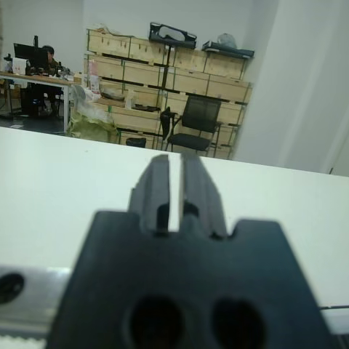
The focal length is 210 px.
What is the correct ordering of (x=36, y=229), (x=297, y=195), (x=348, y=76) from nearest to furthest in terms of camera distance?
(x=36, y=229) → (x=297, y=195) → (x=348, y=76)

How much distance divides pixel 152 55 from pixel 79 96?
106.4cm

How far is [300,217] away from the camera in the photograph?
43.4 cm

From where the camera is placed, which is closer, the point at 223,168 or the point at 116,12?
the point at 223,168

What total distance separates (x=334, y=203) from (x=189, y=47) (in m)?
2.720

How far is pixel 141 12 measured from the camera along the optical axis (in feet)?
9.200

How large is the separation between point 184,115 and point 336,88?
5.722ft

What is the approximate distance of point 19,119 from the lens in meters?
3.043

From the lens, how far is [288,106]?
8.282ft

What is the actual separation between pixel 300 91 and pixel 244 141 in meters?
0.806

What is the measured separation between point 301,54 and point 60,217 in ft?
9.583

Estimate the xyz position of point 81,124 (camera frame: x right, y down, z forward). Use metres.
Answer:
(-1.010, -0.543, 2.333)

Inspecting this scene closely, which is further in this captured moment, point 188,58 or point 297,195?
point 188,58

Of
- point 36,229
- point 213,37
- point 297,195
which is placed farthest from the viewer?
point 213,37

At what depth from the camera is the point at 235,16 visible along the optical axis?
283.8cm

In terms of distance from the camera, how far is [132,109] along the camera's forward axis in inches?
102.58

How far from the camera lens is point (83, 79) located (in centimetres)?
269.6

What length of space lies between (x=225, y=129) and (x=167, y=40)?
1.313 m

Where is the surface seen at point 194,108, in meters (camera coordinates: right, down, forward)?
(0.223, -0.734, 2.397)

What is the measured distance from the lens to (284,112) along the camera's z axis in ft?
8.354

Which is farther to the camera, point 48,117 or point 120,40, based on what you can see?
point 48,117

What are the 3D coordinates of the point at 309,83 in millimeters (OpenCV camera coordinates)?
(1528, -1030, 2429)

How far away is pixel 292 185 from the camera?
0.611 meters
